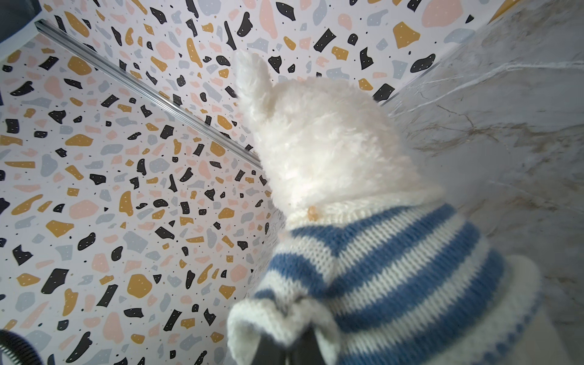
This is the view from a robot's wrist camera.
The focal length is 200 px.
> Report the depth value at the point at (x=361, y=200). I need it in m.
0.098
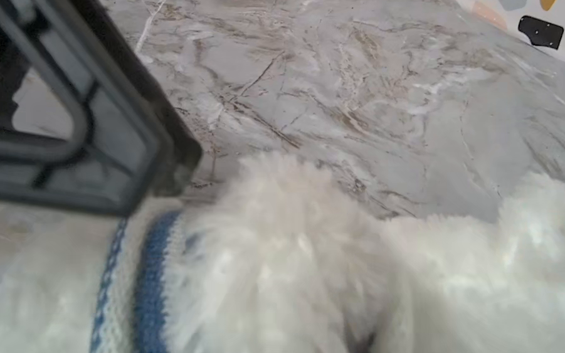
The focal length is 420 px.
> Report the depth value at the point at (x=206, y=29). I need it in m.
0.470
